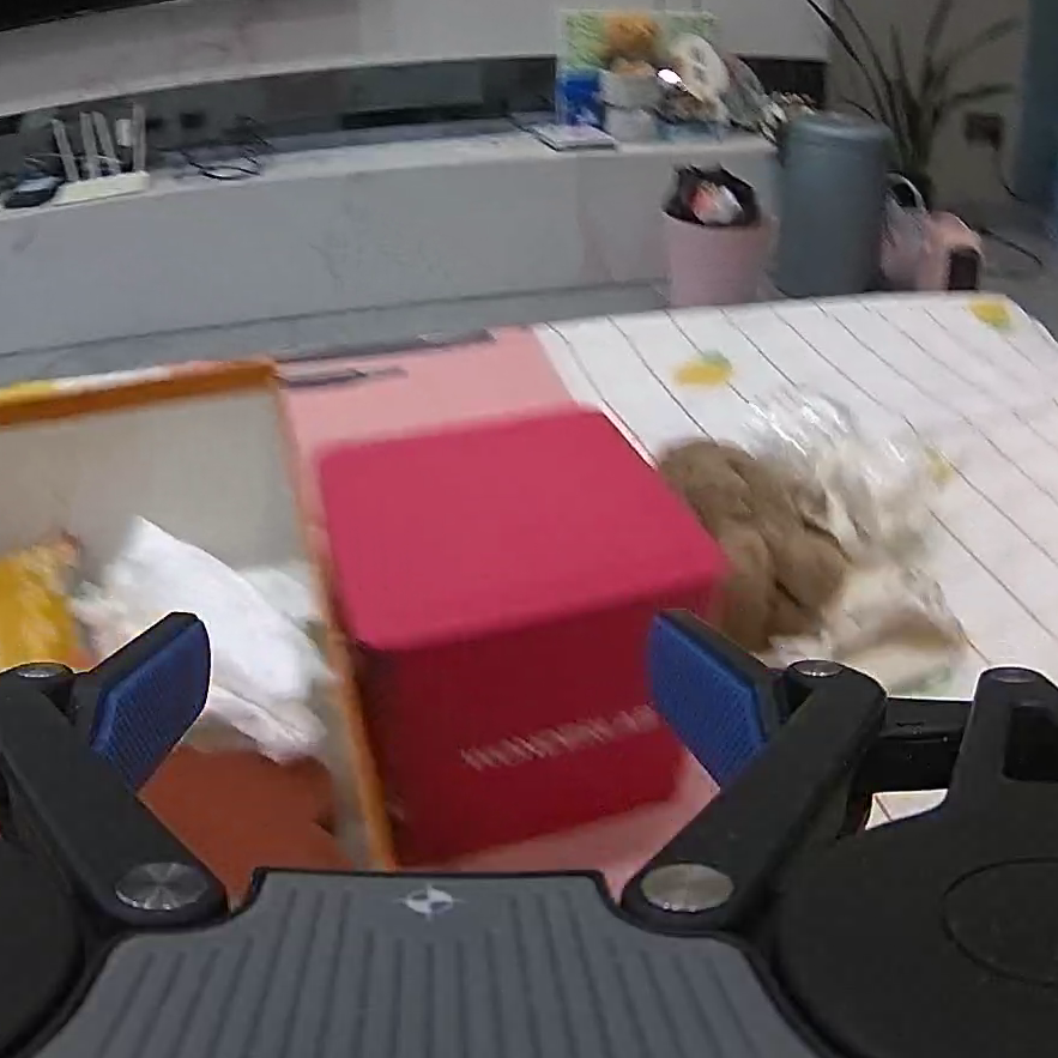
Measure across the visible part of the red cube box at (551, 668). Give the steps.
Actual size ~ 15.3 cm
Opposite edges: (492, 424), (588, 821)
Size in the image = sqrt((588 - 492)**2 + (821 - 424)**2) = 408 px
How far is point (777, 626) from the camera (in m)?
0.365
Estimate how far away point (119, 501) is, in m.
0.429
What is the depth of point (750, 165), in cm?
183.4
